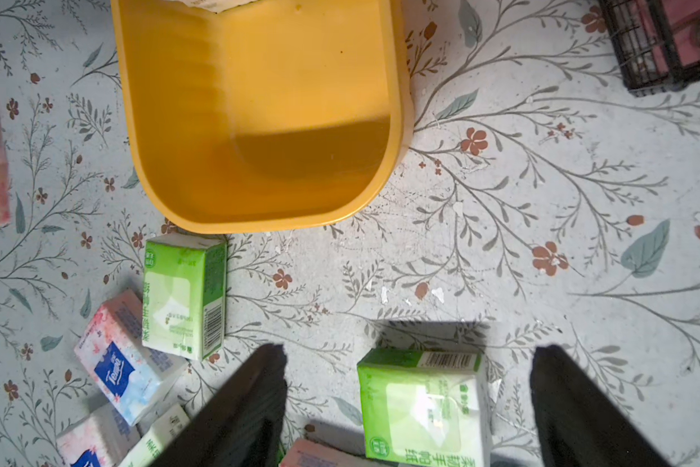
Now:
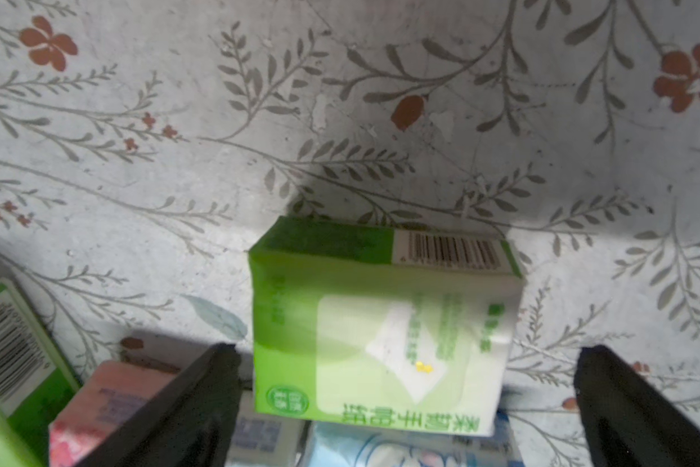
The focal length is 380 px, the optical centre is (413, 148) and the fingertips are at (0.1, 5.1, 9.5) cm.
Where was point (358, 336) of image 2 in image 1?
[405, 406]
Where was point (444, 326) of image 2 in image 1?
[442, 398]
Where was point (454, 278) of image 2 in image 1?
[445, 373]
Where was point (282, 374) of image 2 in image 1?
[375, 429]
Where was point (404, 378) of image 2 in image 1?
[430, 431]
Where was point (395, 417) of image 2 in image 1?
[431, 458]
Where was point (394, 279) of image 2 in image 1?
[418, 375]
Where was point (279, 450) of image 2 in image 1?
out of view
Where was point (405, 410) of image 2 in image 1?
[435, 453]
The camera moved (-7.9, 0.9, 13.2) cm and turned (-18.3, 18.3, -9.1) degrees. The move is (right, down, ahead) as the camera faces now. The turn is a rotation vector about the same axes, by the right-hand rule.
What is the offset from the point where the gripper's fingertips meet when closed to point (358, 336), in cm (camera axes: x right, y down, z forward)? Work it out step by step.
Same point in image 1: (405, 406)
Lens distortion: small
Without the rotation = (405, 406) rotated by (18.3, -18.3, 9.1) degrees = (259, 254)
Parallax in x = 259 - 358 = -99 px
Pixels from centre = 259 - 413 = -154 px
Depth = (focal length * move right - pixels from centre * move ahead) / parallax = (380 * (-7.9) - (-154) * 13.2) / (-99) = (-3002 - (-2032.8)) / (-99) = -969.2 / (-99) = 9.8 cm
Right of the camera: about -1.4 cm
Down from the camera: about 4.5 cm
From the fingertips = (right, down, depth) - fingertips = (-1.4, 4.5, 9.8) - (0.1, 5.1, 9.5) = (-1.5, -0.6, 0.3) cm
Between the fingers? yes
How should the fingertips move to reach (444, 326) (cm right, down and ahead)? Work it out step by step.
Same point in image 1: (442, 398)
Lens distortion: small
Without the rotation = (442, 398) rotated by (18.3, -18.3, 9.1) degrees = (295, 248)
Parallax in x = 295 - 444 = -149 px
Pixels from centre = 295 - 413 = -118 px
Depth = (focal length * move right - pixels from centre * move ahead) / parallax = (380 * (-7.9) - (-118) * 13.2) / (-149) = (-3002 - (-1557.6)) / (-149) = -1444.4 / (-149) = 9.7 cm
Right of the camera: about 0.8 cm
Down from the camera: about 4.2 cm
From the fingertips = (right, down, depth) - fingertips = (0.8, 4.2, 9.7) - (0.1, 5.1, 9.5) = (0.7, -0.9, 0.2) cm
Between the fingers? maybe
